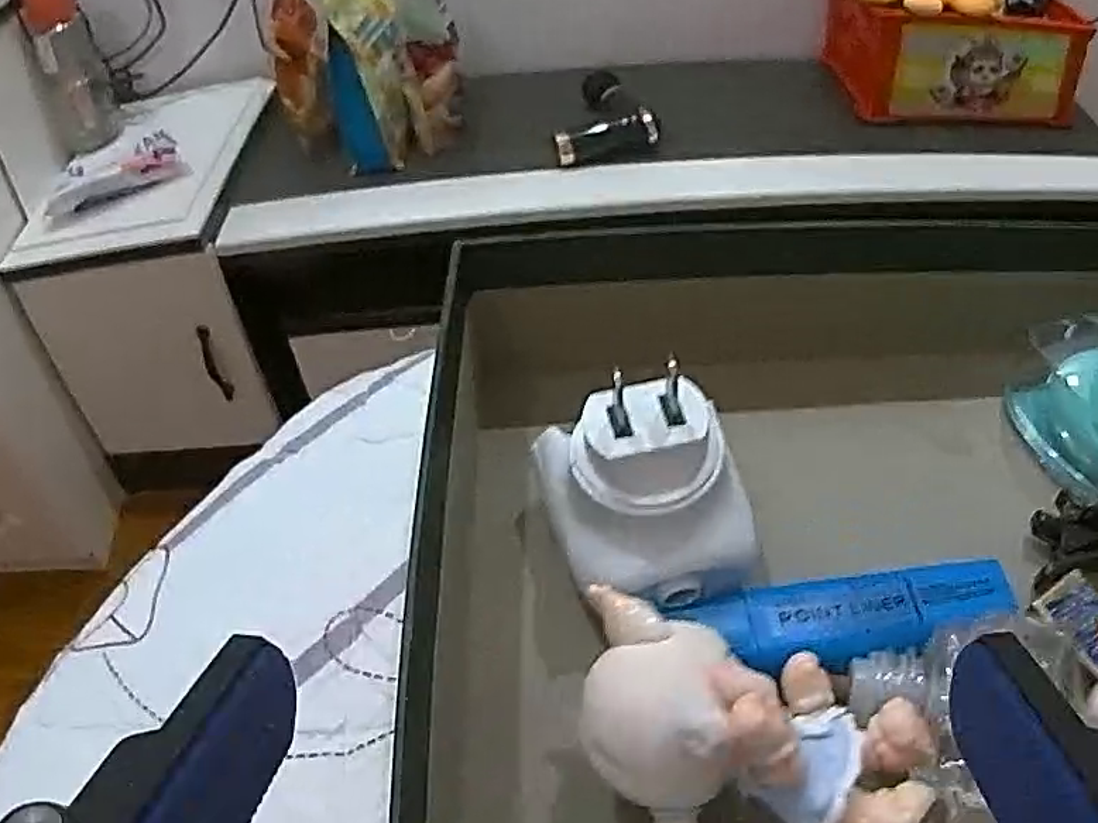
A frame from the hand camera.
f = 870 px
1. Viewed upside down, would the big-headed doll look lower in the photo than the white plug adapter?
(1) yes
(2) no
(2) no
2. Zoomed in at the bottom of this image and scrolling up, which of the white plug adapter or the big-headed doll comes into view first?
(1) the white plug adapter
(2) the big-headed doll
(2) the big-headed doll
